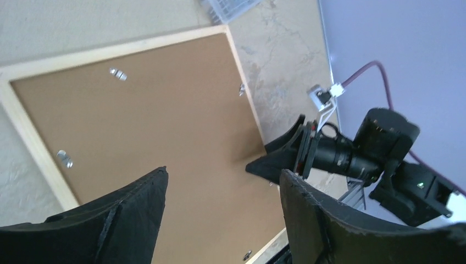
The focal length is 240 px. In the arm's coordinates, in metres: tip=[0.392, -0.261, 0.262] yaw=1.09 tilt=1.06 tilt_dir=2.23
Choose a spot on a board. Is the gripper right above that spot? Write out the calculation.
Board: at (165, 121)
Where the gripper would land: (130, 160)
Gap right in the picture ≈ 0.050 m
Gap up in the picture ≈ 0.061 m
Picture right, in the arm's axes = (cos(yaw), sin(yaw)) = (cos(1.09), sin(1.09)) = (0.462, 0.887)
Picture up, in the arm's axes = (-sin(yaw), cos(yaw)) = (-0.887, 0.462)
Move = gap right × picture right + gap up × picture up = 0.050 × (0.462, 0.887) + 0.061 × (-0.887, 0.462) = (-0.031, 0.073) m
New position = tip + move = (0.392, -0.261) + (-0.031, 0.073) = (0.361, -0.188) m
Distance to move = √((-0.031)² + 0.073²) = 0.079 m
Lined up (within 0.02 m)? 0.079 ≥ 0.02, so no
